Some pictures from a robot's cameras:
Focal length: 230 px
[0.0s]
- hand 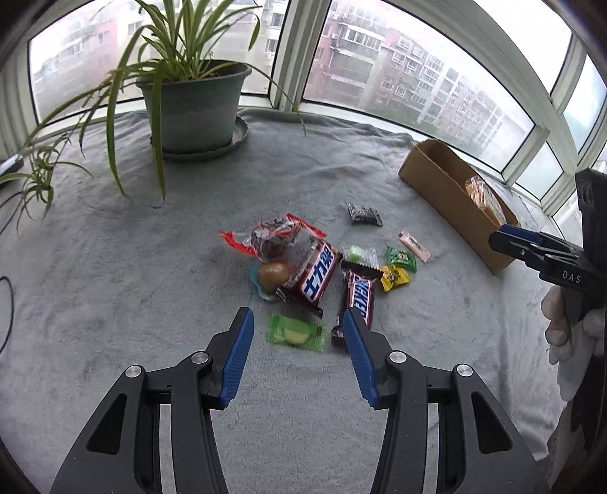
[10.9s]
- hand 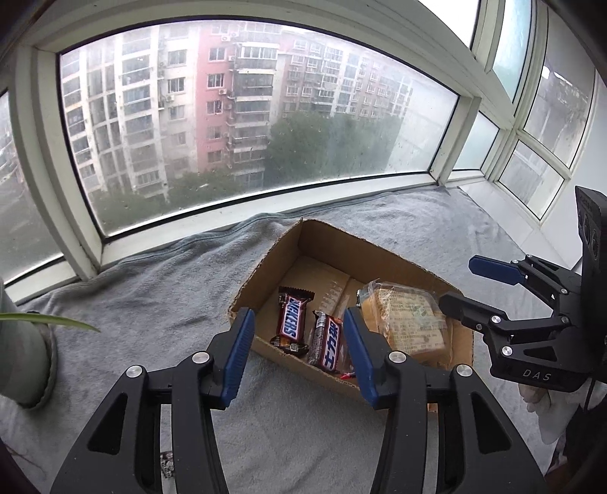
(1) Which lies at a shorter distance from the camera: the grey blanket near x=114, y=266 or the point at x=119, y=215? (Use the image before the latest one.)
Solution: The grey blanket near x=114, y=266
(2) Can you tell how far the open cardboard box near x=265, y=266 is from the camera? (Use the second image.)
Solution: About 0.246 metres
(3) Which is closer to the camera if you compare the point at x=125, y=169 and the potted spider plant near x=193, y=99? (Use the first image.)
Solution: The potted spider plant near x=193, y=99
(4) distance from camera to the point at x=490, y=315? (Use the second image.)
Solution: About 0.105 metres
